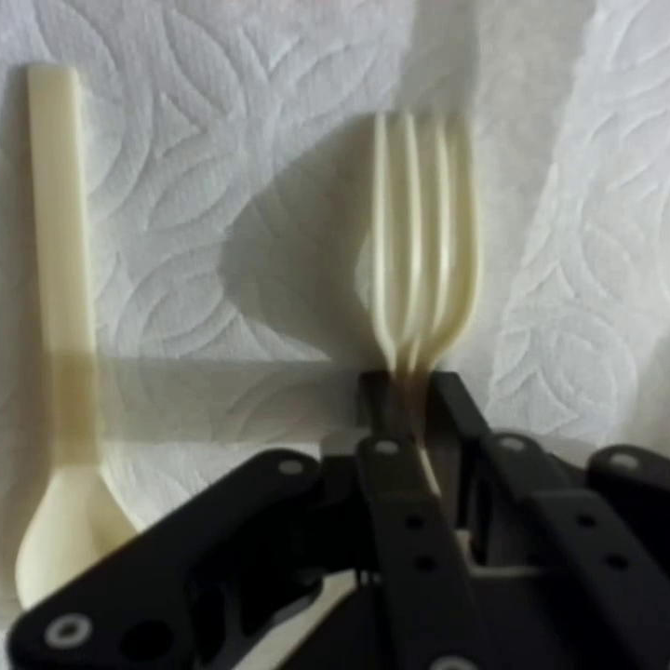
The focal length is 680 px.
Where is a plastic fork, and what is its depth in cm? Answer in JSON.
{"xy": [425, 234], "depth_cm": 15.4}
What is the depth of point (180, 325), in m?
0.163
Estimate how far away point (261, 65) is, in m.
0.143
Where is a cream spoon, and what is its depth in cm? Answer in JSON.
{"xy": [62, 279], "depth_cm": 15.2}
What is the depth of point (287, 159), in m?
0.151
